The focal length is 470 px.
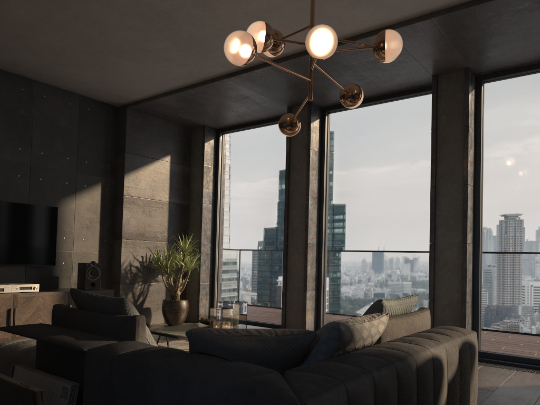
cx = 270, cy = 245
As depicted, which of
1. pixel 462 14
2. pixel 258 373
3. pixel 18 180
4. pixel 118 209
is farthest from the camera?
pixel 118 209

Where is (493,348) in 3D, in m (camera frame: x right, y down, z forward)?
(2.30, 1.07, 4.79)

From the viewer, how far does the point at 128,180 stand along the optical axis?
21.0 feet

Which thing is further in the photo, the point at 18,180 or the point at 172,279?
the point at 172,279

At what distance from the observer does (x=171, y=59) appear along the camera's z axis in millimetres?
4895

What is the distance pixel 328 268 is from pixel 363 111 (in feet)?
6.66

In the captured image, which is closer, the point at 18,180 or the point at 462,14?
the point at 462,14

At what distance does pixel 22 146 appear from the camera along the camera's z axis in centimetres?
547

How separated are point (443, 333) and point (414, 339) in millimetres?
389

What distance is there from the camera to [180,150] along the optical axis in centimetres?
713

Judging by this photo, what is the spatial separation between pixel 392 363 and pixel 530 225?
3.55 metres

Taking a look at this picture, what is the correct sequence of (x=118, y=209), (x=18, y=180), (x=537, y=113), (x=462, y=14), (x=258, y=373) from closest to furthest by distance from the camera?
(x=258, y=373), (x=462, y=14), (x=537, y=113), (x=18, y=180), (x=118, y=209)

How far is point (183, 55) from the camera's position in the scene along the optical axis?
4796mm

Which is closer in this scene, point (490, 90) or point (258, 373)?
point (258, 373)

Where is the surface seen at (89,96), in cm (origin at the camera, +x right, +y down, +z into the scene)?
(-236, -195, 610)

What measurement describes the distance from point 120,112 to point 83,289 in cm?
253

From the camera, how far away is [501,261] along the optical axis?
4782 millimetres

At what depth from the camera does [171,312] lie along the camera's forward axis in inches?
253

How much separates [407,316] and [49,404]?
1941 mm

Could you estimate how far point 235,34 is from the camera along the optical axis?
8.54 feet

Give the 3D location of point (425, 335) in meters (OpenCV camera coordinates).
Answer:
(0.83, 0.48, 2.47)

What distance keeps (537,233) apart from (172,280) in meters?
4.52

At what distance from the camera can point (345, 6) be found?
380cm
